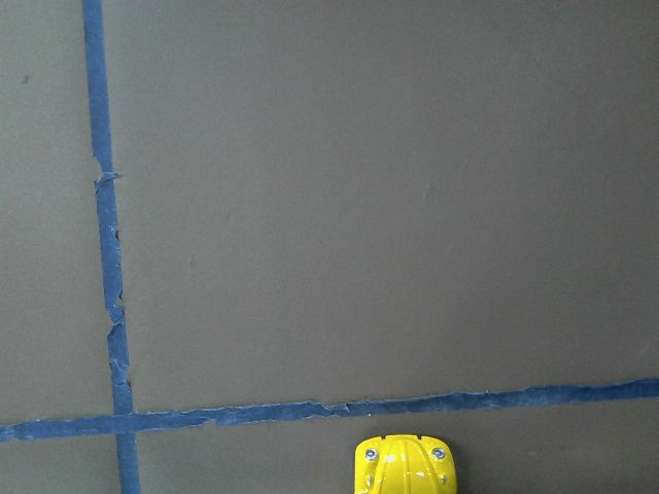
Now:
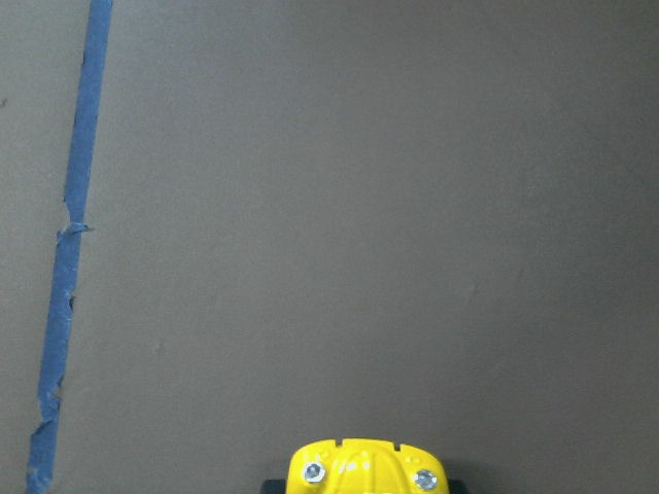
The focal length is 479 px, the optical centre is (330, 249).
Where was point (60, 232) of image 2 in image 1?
[96, 181]
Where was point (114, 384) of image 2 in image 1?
[162, 292]
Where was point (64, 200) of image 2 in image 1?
[93, 155]
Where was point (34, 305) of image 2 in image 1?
[88, 240]
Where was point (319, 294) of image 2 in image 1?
[308, 206]
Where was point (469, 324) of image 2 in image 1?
[424, 215]
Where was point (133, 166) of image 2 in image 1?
[144, 120]
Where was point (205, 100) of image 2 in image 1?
[194, 57]
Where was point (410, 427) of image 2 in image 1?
[387, 295]
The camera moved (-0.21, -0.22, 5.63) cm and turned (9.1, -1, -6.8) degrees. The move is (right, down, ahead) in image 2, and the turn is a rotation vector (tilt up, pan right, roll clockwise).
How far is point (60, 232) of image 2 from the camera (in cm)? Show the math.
In image 1: (96, 181)
Lens distortion: small
With the camera's turn undone = (96, 181) rotated by (-9.1, 1, 6.8) degrees = (114, 232)
Parallax in x = 114 − 60 = 54 px
Pixels from centre = 114 − 330 = -216 px
Depth = (focal length × move right − pixels from centre × move ahead) / parallax = (479 × (-0.21) − (-216) × 5.63) / 54 = (-100.59 − (-1216.08)) / 54 = 1115.49 / 54 = 20.7 cm
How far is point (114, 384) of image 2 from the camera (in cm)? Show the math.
In image 1: (162, 292)
Lens distortion: small
With the camera's turn undone = (162, 292) rotated by (-9.1, 1, 6.8) degrees = (159, 349)
Parallax in x = 159 − 114 = 45 px
Pixels from centre = 159 − 330 = -171 px
Depth = (focal length × move right − pixels from centre × move ahead) / parallax = (479 × (-0.21) − (-171) × 5.63) / 45 = (-100.59 − (-962.73)) / 45 = 862.14 / 45 = 19.2 cm
